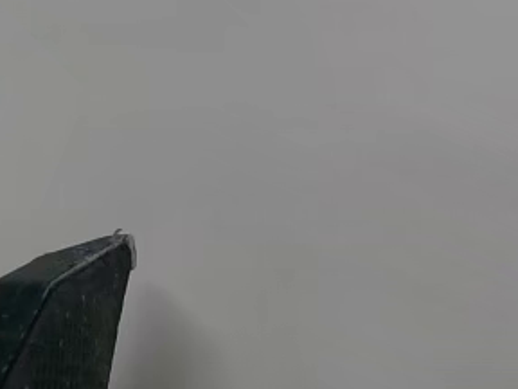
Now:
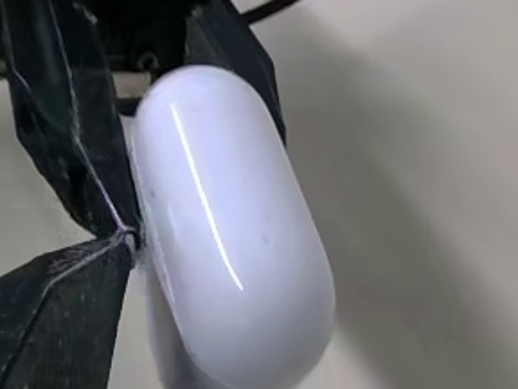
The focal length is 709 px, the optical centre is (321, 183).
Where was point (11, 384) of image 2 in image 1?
on the gripper
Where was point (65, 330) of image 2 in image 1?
on the gripper
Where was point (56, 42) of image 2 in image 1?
out of view
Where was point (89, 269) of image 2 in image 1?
on the gripper
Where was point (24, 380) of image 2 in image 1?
on the gripper
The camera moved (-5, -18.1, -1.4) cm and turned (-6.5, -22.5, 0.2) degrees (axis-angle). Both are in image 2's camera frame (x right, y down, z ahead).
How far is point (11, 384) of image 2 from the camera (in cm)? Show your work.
Match in image 1: it moves with the camera, so can't triangulate
Estimated depth ≈ 6.4 cm
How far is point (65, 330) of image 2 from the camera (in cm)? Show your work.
Match in image 1: it moves with the camera, so can't triangulate
Estimated depth ≈ 7.7 cm
